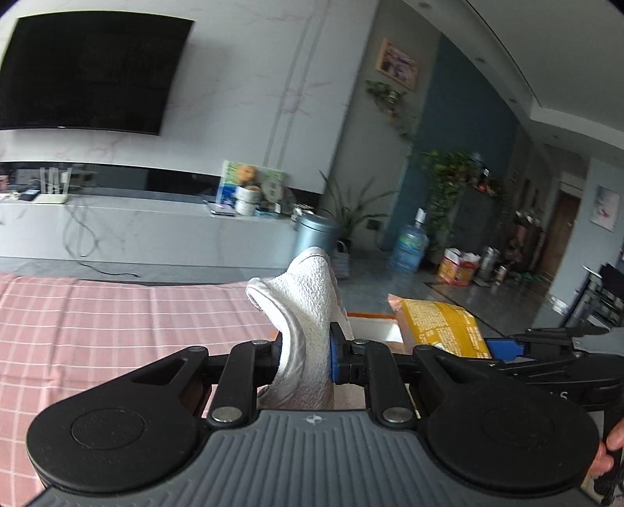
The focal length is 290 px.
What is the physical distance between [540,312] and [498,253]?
3.187ft

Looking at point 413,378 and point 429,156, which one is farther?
point 429,156

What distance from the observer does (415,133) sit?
226.6 centimetres

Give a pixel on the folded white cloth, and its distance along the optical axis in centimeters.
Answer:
(308, 312), 13.4 centimeters

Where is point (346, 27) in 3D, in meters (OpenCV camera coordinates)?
(0.239, -1.664, 1.576)

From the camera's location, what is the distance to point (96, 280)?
114.2 centimetres

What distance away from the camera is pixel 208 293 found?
595 millimetres

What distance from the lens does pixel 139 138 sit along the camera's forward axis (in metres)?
1.332

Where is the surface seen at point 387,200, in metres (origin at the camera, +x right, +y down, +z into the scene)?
(0.646, -0.518, 2.436)

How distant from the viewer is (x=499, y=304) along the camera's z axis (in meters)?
2.429

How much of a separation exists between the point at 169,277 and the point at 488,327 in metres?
2.183

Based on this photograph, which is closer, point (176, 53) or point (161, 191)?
point (176, 53)

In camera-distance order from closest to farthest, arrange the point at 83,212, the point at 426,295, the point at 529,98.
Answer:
the point at 83,212 → the point at 426,295 → the point at 529,98

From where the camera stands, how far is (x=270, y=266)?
1823 mm

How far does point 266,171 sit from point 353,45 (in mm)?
1159

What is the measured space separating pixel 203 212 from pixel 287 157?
68.3cm

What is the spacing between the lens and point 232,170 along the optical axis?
5.485 feet

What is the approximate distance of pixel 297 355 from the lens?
0.107 metres

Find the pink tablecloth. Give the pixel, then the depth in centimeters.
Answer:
(98, 332), 37.1 centimeters
